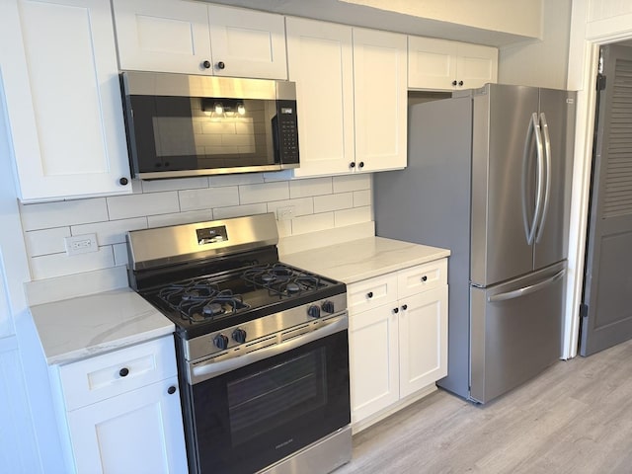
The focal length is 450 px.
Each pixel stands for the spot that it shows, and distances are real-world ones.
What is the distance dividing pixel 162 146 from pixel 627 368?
320 cm

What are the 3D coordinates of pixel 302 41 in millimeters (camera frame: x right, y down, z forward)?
(-65, -955, 2191)

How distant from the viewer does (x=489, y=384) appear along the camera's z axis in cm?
258

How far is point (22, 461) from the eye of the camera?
6.51 ft

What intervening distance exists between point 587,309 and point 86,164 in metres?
3.20

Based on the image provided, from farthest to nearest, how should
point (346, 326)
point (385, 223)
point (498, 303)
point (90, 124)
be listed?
1. point (385, 223)
2. point (498, 303)
3. point (346, 326)
4. point (90, 124)

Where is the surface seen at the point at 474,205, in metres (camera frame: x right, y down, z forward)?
(0.86, -0.17, 2.42)

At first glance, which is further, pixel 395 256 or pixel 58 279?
pixel 395 256

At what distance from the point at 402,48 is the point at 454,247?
1.18m

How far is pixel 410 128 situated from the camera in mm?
2695

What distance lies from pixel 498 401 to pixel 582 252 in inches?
45.8

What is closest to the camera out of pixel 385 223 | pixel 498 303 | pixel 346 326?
pixel 346 326

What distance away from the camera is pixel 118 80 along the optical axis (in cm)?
174

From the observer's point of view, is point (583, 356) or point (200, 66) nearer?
point (200, 66)

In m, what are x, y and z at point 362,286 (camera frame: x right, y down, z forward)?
(0.23, 0.25, 2.23)

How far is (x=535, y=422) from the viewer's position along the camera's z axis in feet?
8.13

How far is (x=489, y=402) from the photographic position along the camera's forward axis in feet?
8.77

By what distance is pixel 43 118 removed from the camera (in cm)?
163

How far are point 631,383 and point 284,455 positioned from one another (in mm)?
2294

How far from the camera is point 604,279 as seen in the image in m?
3.15

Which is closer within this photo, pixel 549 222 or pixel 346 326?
pixel 346 326

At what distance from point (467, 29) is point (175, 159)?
73.1 inches

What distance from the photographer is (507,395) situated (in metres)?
2.74
